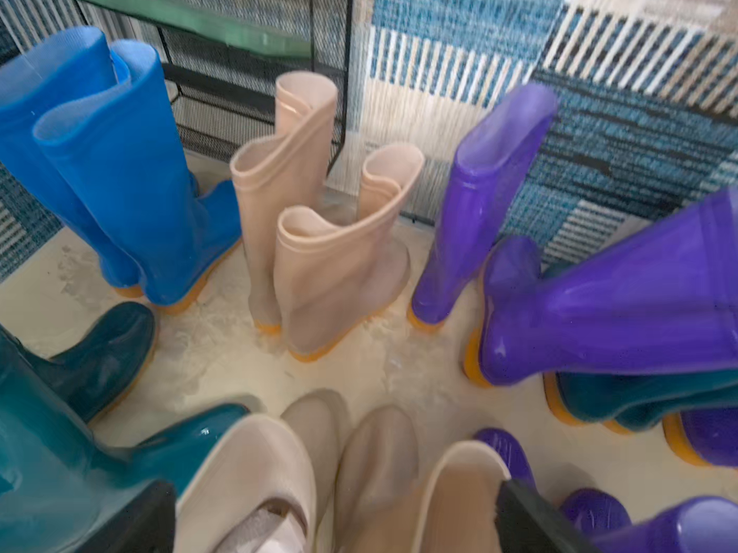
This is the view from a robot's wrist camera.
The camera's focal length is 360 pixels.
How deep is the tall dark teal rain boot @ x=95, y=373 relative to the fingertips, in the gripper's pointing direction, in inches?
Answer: 10.2 inches
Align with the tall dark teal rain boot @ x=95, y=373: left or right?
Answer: left
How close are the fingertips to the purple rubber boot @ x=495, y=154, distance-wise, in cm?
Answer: 29.3 centimeters
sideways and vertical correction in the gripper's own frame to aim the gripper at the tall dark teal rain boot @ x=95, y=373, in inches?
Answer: 10.8 inches left, 6.2 inches down
